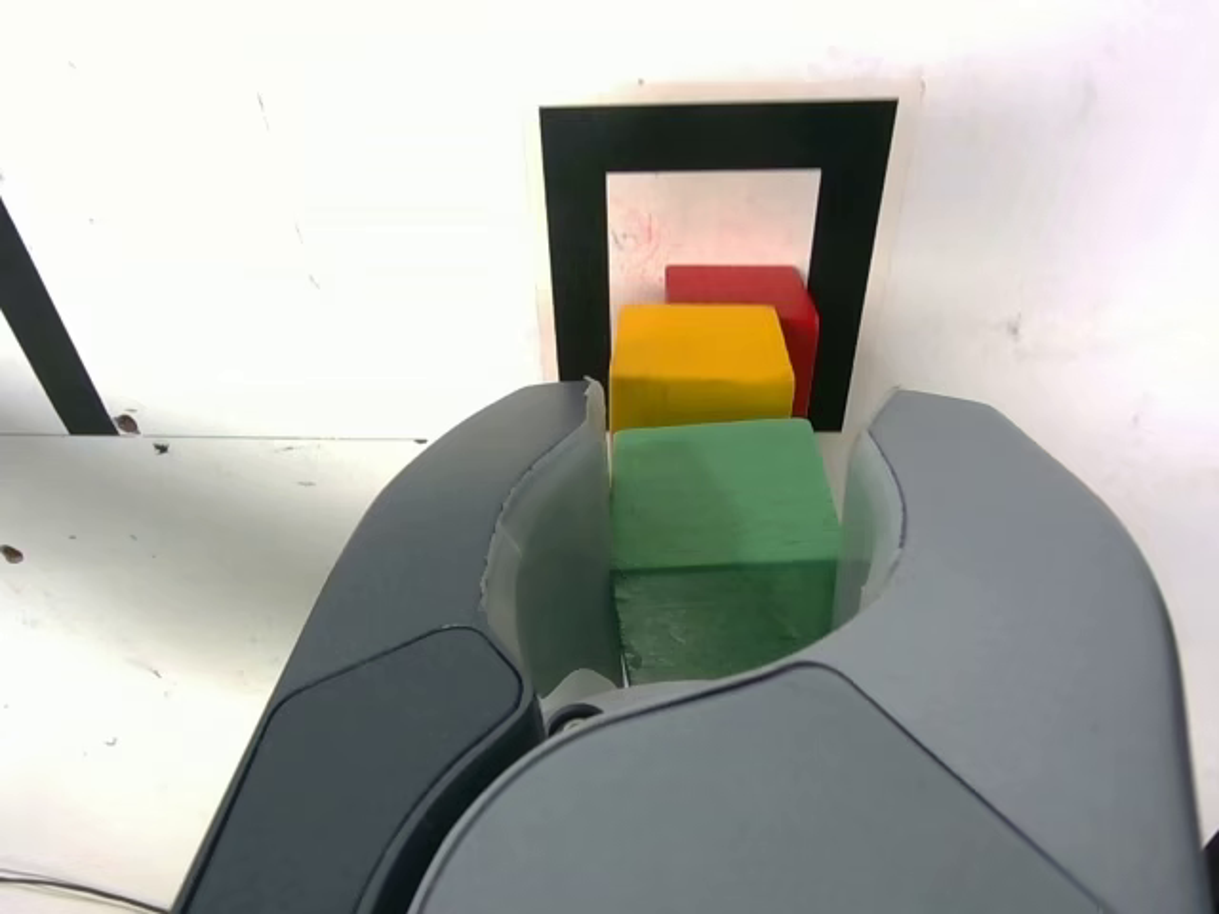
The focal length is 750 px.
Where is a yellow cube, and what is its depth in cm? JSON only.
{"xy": [699, 364], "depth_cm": 16.5}
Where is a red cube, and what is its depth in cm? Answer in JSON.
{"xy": [753, 286], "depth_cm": 21.6}
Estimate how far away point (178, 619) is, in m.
0.335
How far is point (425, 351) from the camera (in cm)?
25.0
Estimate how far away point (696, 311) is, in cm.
18.7
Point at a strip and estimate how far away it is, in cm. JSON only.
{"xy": [48, 334], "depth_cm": 25.5}
